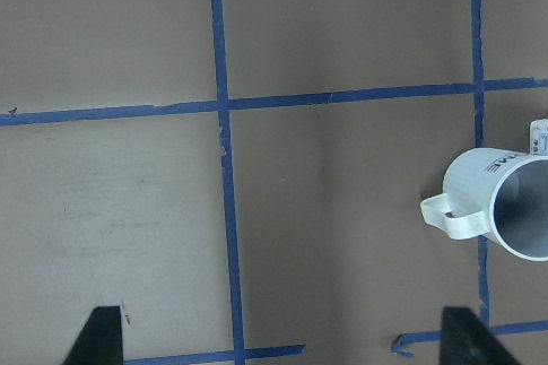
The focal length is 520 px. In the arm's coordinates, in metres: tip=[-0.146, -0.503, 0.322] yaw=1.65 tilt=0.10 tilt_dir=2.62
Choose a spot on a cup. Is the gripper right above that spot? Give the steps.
Cup: at (529, 202)
Spot straight below the gripper: (233, 184)
Gap right in the image ≈ 0.263 m
Gap up in the image ≈ -0.020 m
Image right, in the arm's axes = (cos(yaw), sin(yaw)) = (cos(1.65), sin(1.65)) = (-0.079, 0.997)
Image up, in the arm's axes = (-sin(yaw), cos(yaw)) = (-0.997, -0.079)
Move = gap right · image right + gap up · image up = 0.263 · (-0.079, 0.997) + (-0.020) · (-0.997, -0.079) = (-0.001, 0.264) m
Goal = tip + move = (-0.146, -0.503) + (-0.001, 0.264) = (-0.147, -0.239) m
Distance to move = √((-0.001)² + 0.264²) = 0.264 m
Lined up (within 0.02 m)? 0.264 ≥ 0.02, so no
